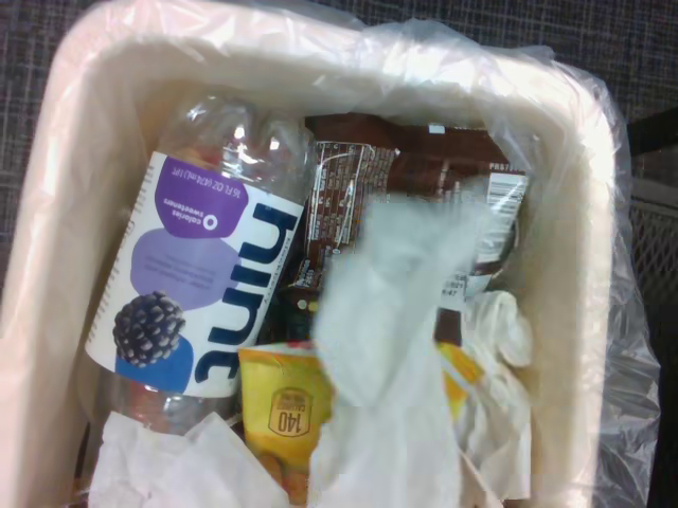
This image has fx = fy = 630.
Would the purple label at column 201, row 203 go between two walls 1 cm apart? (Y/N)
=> N
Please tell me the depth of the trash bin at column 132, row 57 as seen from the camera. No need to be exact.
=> 25 cm
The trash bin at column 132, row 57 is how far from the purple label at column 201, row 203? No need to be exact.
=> 6 cm
